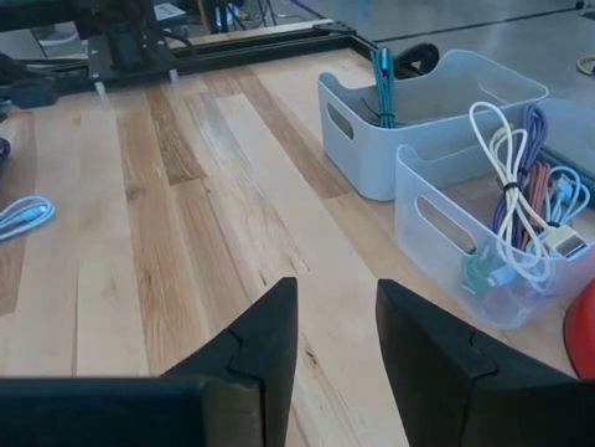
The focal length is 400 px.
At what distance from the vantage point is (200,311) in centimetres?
29.2

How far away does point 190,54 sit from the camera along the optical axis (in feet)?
2.13

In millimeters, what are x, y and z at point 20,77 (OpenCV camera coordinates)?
(-372, -195, 547)

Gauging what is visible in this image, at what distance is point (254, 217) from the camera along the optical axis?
14.47 inches

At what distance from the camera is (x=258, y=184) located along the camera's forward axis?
406 mm

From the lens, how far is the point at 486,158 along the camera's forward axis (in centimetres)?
36.8

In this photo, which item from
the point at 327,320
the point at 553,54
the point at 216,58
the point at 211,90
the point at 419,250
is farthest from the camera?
the point at 553,54

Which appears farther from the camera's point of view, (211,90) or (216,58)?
(216,58)

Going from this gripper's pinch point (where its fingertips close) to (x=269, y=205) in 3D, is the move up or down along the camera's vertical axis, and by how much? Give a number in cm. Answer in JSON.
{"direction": "up", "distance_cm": 3.6}

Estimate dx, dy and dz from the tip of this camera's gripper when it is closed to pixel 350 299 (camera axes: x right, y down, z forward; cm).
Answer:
(2.7, 3.6, 18.6)

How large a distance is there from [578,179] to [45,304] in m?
0.44

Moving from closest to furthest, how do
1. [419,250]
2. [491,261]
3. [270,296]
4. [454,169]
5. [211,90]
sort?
[270,296] → [491,261] → [419,250] → [454,169] → [211,90]

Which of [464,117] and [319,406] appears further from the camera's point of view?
[464,117]

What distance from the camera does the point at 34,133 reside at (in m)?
0.50

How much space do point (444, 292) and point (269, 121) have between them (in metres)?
0.31

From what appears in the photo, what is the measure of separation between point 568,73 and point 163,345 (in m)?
3.29

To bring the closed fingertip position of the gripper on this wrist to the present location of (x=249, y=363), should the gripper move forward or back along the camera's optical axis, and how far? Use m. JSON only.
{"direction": "back", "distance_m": 0.046}

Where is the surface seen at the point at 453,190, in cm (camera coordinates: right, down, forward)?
(14.8, -3.1, 38.4)

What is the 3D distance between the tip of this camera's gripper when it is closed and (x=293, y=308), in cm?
2.3

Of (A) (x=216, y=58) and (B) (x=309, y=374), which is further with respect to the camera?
(A) (x=216, y=58)

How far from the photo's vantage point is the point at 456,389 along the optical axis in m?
0.06

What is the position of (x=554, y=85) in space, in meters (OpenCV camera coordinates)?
(1.655, -0.888, 2.590)

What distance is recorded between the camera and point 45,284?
0.32 metres

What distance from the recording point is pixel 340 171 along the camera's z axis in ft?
1.37

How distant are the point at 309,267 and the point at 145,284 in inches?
4.99

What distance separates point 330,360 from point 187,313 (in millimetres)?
107

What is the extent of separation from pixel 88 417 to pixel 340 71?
640 mm
